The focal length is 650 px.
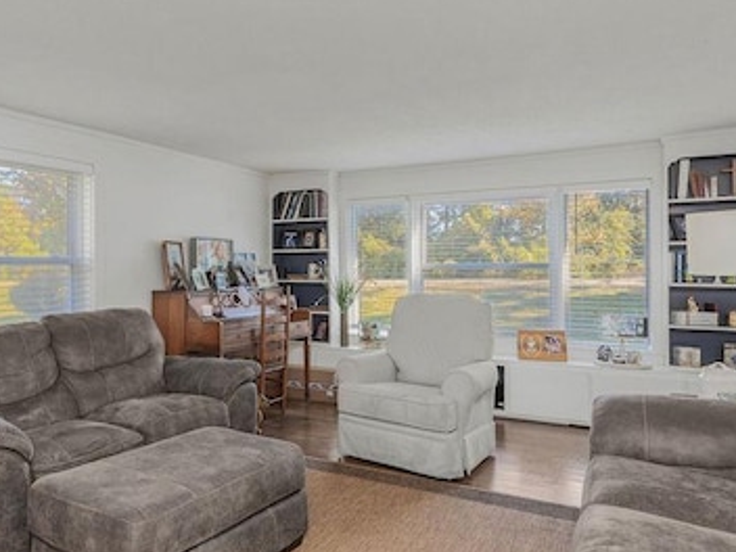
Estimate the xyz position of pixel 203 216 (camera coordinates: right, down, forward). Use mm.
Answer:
(-1449, -525, 5575)

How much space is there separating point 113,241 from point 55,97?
1.33 meters

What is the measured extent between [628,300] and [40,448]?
4.65m

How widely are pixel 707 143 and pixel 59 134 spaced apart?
182 inches

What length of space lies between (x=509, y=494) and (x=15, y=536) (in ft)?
8.23

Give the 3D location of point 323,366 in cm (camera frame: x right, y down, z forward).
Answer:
(-46, 86, 632)

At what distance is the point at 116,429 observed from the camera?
10.4 feet

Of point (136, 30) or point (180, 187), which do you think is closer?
point (136, 30)

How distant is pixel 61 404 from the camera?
11.2 feet

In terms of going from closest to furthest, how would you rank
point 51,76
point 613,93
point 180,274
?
point 51,76 → point 613,93 → point 180,274

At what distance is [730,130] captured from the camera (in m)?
5.15

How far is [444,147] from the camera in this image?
5.40 m

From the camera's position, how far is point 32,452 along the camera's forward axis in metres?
2.62

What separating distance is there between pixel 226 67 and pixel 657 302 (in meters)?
3.97

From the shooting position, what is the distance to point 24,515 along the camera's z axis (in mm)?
2549

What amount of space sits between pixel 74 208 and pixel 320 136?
73.1 inches

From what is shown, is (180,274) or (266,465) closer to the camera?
(266,465)

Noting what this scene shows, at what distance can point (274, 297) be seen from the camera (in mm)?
5975

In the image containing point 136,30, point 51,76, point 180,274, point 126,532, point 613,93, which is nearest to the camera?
point 126,532

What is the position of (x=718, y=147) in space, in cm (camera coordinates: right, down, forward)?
(247, -94, 519)

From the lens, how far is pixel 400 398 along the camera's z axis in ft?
13.2

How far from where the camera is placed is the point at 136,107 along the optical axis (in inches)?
148

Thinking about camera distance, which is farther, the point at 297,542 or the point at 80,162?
the point at 80,162
